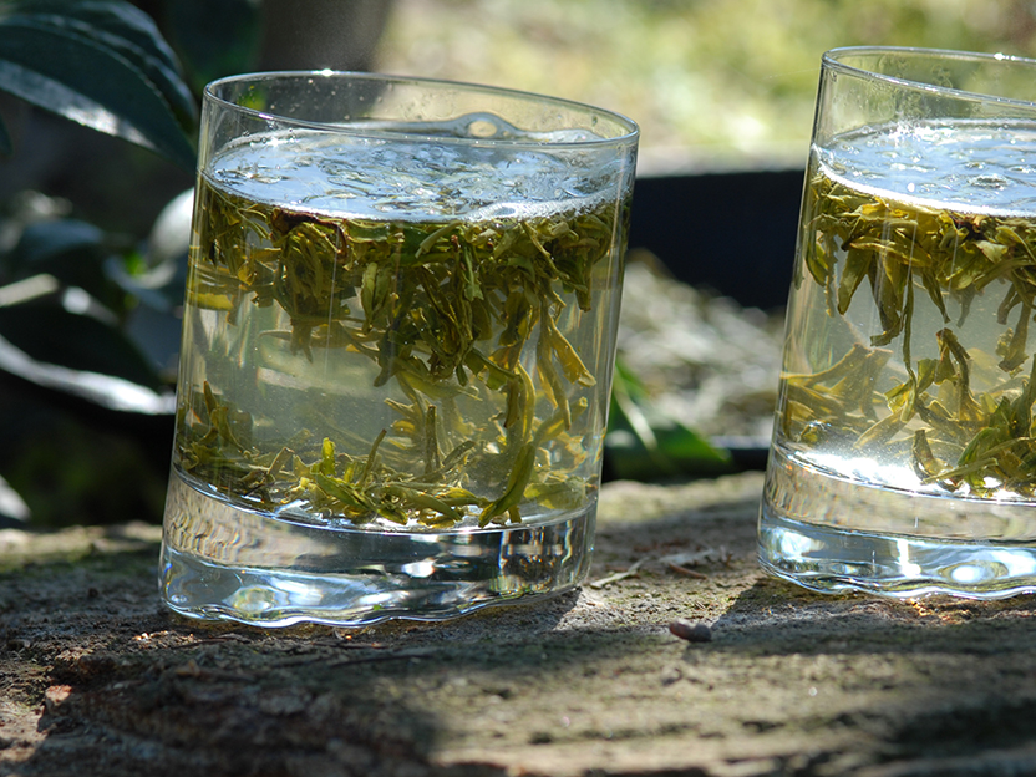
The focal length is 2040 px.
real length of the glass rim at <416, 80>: 7.8 centimetres
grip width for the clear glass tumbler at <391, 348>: 7.4 centimetres
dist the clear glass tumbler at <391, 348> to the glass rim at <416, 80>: 6.6 centimetres
